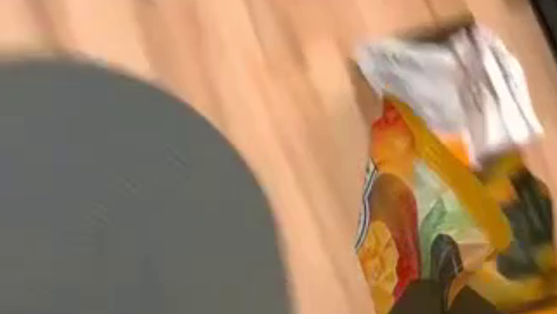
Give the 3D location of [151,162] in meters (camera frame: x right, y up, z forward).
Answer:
(-0.080, -0.004, 0.387)

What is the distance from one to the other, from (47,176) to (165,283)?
10.6cm

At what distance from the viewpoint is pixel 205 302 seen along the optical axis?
362 millimetres

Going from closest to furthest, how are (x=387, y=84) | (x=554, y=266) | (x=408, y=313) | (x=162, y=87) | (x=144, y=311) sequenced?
(x=408, y=313) < (x=554, y=266) < (x=387, y=84) < (x=144, y=311) < (x=162, y=87)

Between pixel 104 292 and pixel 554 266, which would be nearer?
pixel 554 266

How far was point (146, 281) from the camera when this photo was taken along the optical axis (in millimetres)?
371

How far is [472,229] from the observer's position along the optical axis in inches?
4.01

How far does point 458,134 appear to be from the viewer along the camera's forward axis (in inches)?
11.72

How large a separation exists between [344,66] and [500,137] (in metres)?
0.129

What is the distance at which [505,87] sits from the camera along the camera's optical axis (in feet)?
0.946

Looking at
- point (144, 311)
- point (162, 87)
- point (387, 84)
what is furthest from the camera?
point (162, 87)

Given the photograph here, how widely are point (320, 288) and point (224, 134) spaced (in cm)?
11.9

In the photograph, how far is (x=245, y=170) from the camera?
1.231 ft

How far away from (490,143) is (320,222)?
0.123 meters

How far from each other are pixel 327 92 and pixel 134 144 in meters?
0.130

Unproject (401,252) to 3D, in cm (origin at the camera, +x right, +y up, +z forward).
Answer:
(2.6, -2.0, 11.4)

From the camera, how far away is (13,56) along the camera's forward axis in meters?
0.420

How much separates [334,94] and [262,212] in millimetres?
91

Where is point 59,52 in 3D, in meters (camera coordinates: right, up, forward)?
(-0.143, 0.068, 0.416)

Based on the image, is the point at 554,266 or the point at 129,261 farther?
the point at 129,261

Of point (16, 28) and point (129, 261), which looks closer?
point (129, 261)

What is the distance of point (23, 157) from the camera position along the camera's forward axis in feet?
1.320

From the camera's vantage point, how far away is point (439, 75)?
0.909ft
